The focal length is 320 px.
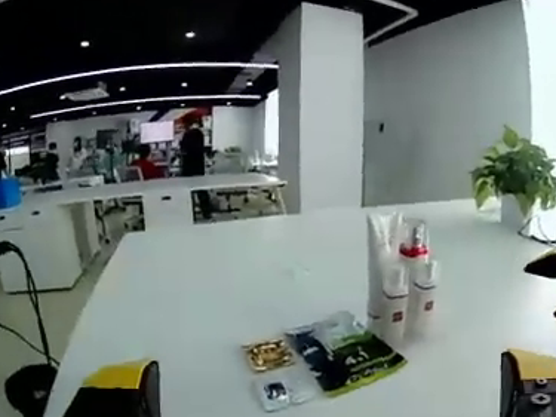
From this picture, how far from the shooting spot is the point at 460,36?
2315mm

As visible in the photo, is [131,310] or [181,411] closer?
[181,411]

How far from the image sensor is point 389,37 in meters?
3.25

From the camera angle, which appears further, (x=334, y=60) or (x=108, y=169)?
(x=108, y=169)

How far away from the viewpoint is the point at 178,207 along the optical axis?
2.29 m

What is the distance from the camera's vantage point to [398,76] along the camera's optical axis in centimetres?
317.6

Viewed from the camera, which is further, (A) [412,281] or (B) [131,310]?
(B) [131,310]

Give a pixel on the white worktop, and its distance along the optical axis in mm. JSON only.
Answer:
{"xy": [223, 288], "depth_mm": 595}

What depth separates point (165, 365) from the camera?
0.36 m

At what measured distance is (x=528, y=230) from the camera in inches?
31.96

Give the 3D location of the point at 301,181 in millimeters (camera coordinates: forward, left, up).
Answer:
(2842, -214, 242)

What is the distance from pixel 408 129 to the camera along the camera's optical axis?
10.114 feet

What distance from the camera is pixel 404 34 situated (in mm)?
3008

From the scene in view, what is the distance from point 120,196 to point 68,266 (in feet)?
2.81

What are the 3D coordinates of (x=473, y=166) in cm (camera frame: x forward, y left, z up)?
(237.0, -171.5, 38.6)

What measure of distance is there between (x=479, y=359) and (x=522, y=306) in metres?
0.20

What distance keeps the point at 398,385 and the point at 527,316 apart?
29.0 cm

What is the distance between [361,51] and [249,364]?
310.8 centimetres

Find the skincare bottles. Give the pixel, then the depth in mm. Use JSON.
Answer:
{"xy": [401, 281], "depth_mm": 370}
